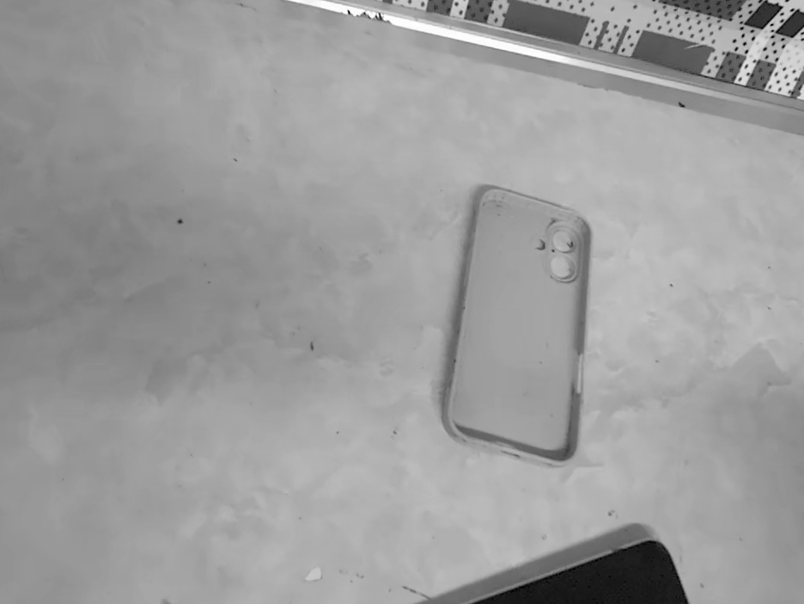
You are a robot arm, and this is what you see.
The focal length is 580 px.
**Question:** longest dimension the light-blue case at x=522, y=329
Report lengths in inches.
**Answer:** approximately 6.0 inches

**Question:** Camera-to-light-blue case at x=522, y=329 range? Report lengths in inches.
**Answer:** approximately 13.1 inches

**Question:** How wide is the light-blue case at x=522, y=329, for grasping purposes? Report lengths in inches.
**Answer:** approximately 3.0 inches

